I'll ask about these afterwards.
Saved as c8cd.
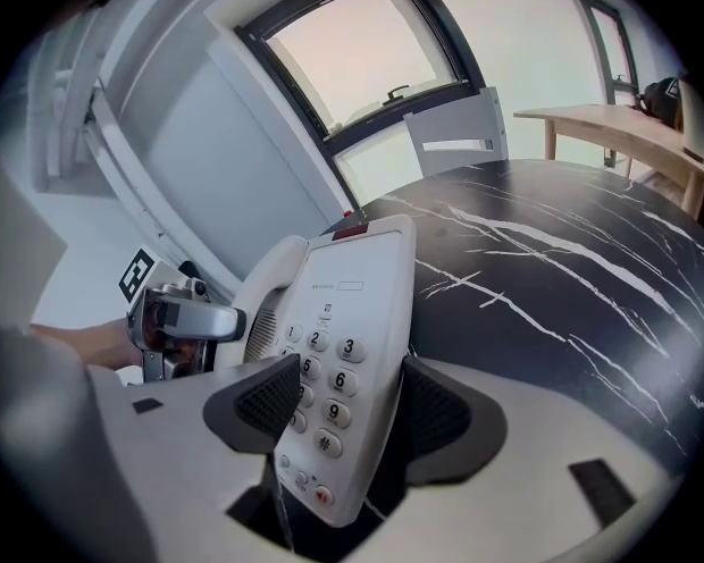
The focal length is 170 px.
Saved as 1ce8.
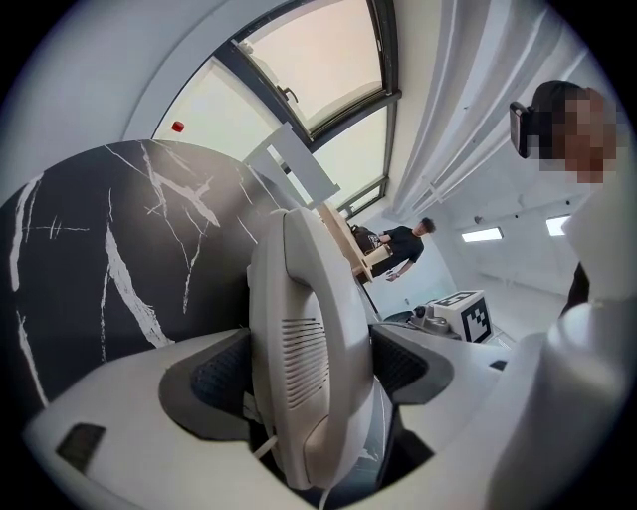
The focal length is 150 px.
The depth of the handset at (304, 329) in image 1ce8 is 9 cm.
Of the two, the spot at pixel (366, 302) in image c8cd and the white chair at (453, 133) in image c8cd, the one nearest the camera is the spot at pixel (366, 302) in image c8cd.
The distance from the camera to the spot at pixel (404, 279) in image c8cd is 10 cm.
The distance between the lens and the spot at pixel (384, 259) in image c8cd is 10 cm.
